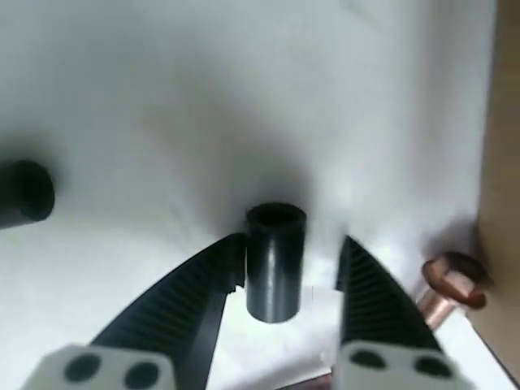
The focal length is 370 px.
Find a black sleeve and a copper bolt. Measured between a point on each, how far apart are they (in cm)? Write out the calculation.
Black sleeve: pixel (276, 262), depth ≈ 11.8 cm
Copper bolt: pixel (450, 289), depth ≈ 12.8 cm
Gap in the image plane ≈ 6.2 cm
Depth gap = 12.8 − 11.8 = 1.0 cm
Distance = √(gap in the image plane² + depth gap²) = √(6.2² + 1.0²) = 6.3 cm
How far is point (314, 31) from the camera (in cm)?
9.8
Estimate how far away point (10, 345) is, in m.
0.15
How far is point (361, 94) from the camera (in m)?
0.10
